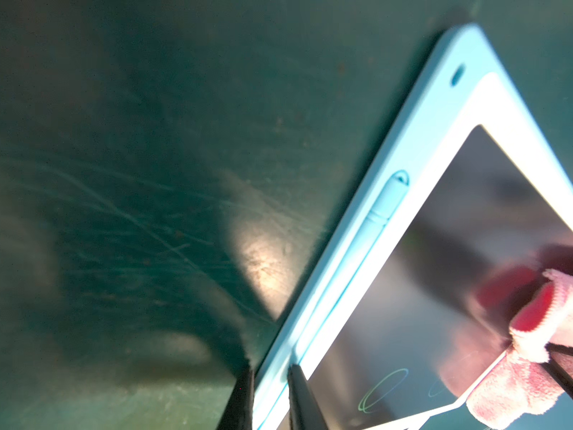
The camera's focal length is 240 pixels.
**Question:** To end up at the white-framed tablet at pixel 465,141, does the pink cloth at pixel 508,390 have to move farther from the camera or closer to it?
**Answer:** closer

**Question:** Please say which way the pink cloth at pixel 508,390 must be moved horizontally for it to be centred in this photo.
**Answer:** left

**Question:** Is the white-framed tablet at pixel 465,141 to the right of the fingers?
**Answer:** Yes

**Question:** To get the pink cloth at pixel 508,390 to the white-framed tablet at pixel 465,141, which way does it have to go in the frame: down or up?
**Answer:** up

